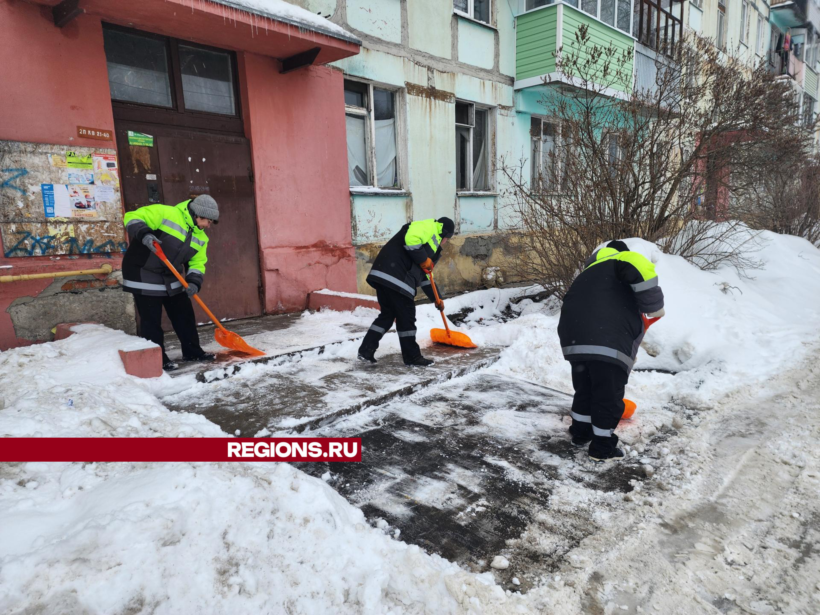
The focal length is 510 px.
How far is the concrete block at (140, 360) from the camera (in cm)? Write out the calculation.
Opposite edges: (121, 359), (161, 359)
True span ~ 32.4 cm
Apparent span = 161 - 121 = 40 px
Distance = focal length * true span / apparent span = 510 * 32.4 / 40 = 413.1 cm
